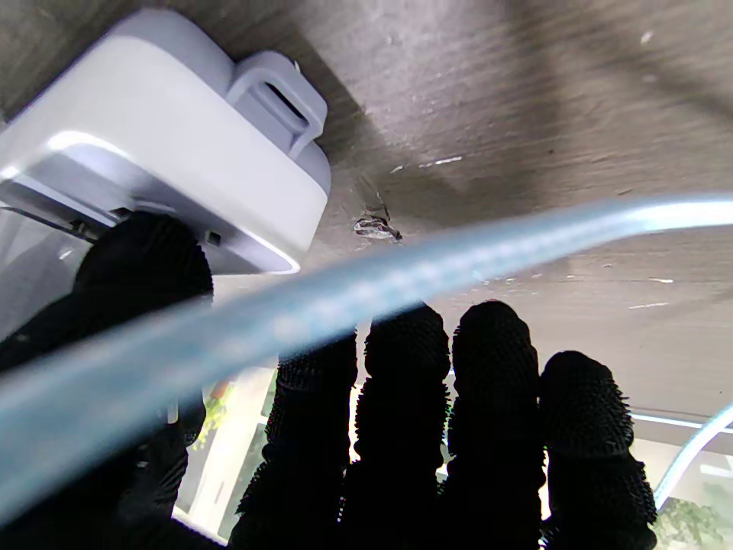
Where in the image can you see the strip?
[560, 226]

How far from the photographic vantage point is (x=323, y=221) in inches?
5.14

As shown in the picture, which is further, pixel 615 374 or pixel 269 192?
pixel 615 374

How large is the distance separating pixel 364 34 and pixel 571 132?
0.04 metres

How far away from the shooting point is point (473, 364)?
106 mm

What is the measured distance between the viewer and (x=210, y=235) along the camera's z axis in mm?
88

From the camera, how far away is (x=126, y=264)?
7.9cm

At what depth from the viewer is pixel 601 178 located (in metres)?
0.08

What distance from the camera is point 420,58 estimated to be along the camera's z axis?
65 millimetres

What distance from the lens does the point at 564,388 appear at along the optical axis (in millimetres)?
100

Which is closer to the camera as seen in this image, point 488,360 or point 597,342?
point 488,360

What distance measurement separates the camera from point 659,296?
0.11 metres

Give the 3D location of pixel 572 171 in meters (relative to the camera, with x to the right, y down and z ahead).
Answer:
(0.039, -0.019, 0.078)

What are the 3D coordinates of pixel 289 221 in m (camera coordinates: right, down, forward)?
(-0.016, -0.011, 0.086)

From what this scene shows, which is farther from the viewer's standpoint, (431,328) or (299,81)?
(431,328)

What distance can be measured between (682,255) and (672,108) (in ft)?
0.16

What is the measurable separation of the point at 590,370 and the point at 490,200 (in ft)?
0.17
